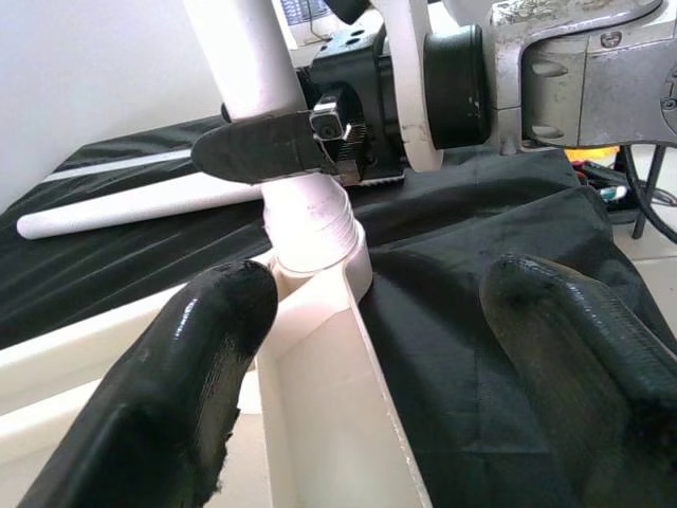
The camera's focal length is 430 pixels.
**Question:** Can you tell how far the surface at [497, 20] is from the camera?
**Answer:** Maybe 13.7 cm.

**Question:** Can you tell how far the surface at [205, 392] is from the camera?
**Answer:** Maybe 6.4 cm.

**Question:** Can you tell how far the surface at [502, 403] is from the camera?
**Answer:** Maybe 21.2 cm.

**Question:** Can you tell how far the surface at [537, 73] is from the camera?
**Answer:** Maybe 13.8 cm.

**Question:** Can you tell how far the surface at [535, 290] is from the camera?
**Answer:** Maybe 7.9 cm.

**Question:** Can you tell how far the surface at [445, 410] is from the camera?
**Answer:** Maybe 21.9 cm.

